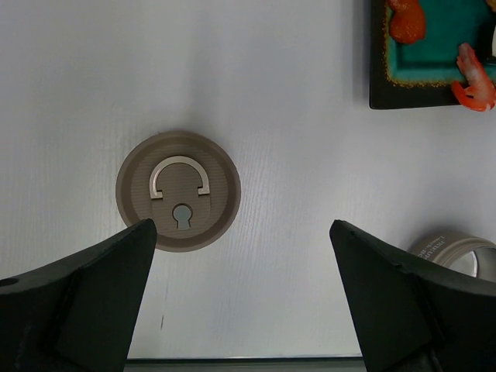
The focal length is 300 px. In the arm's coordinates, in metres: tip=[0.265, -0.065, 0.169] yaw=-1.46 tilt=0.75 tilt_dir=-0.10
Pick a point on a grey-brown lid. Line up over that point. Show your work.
Grey-brown lid: pixel (178, 181)
Where the gripper would land: (217, 188)
Offset right in the image ~ -0.035 m
Offset up in the image ~ 0.007 m
Image right, in the arm's axes = (cos(yaw), sin(yaw)) = (cos(-1.46), sin(-1.46)) = (0.111, -0.994)
Image up, in the arm's axes = (-sin(yaw), cos(yaw)) = (0.994, 0.111)
Move = offset right * image right + offset up * image up = -0.035 * (0.111, -0.994) + 0.007 * (0.994, 0.111) = (0.003, 0.036) m
Goal = tip + move = (0.265, -0.065) + (0.003, 0.036) = (0.268, -0.029) m
Distance to move = sqrt(0.003**2 + 0.036**2) = 0.036 m
Lined up to begin with (within 0.02 m)? 0.036 >= 0.02, so no
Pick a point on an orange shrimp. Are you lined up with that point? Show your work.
Orange shrimp: pixel (477, 97)
Where the gripper would land: (217, 188)
Offset right in the image ~ 0.265 m
Offset up in the image ~ 0.095 m
Image right, in the arm's axes = (cos(yaw), sin(yaw)) = (cos(-1.46), sin(-1.46)) = (0.111, -0.994)
Image up, in the arm's axes = (-sin(yaw), cos(yaw)) = (0.994, 0.111)
Move = offset right * image right + offset up * image up = 0.265 * (0.111, -0.994) + 0.095 * (0.994, 0.111) = (0.124, -0.253) m
Goal = tip + move = (0.265, -0.065) + (0.124, -0.253) = (0.389, -0.318) m
Distance to move = sqrt(0.124**2 + (-0.253)**2) = 0.282 m
Lined up (within 0.02 m)? 0.282 >= 0.02, so no
